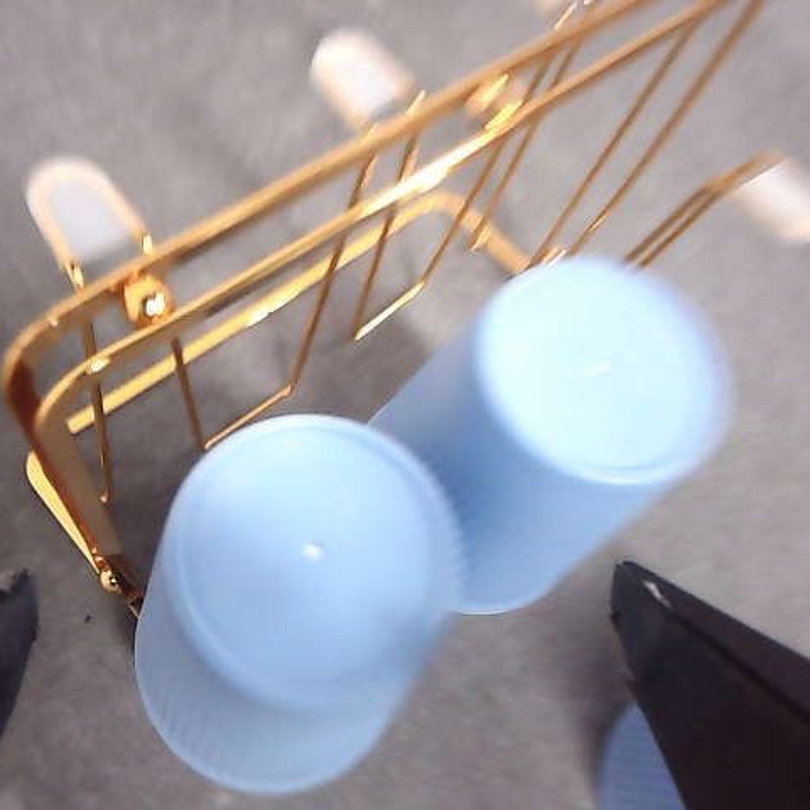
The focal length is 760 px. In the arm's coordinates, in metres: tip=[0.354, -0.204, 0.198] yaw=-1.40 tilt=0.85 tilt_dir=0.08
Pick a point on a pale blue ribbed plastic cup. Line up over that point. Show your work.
Pale blue ribbed plastic cup: pixel (304, 583)
Going straight down, the gripper lands at: (319, 618)
Gap right in the picture ≈ -0.003 m
Gap up in the picture ≈ 0.007 m
Picture right, in the arm's axes = (cos(yaw), sin(yaw)) = (cos(-1.40), sin(-1.40)) = (0.170, -0.985)
Picture up, in the arm's axes = (-sin(yaw), cos(yaw)) = (0.985, 0.170)
Move = gap right × picture right + gap up × picture up = -0.003 × (0.170, -0.985) + 0.007 × (0.985, 0.170) = (0.006, 0.004) m
Goal = tip + move = (0.354, -0.204) + (0.006, 0.004) = (0.360, -0.200) m
Distance to move = √(0.006² + 0.004²) = 0.007 m
Lined up to begin with (within 0.02 m)? 0.007 < 0.02, so yes
